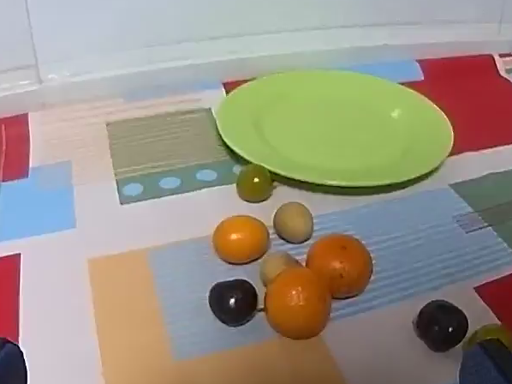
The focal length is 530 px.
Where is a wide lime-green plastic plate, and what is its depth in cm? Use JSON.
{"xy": [313, 126], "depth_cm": 49.6}
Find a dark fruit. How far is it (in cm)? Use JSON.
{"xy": [442, 323], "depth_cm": 27.6}
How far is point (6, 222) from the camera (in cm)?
38.8
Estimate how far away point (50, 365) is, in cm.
27.9
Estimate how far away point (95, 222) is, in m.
0.387
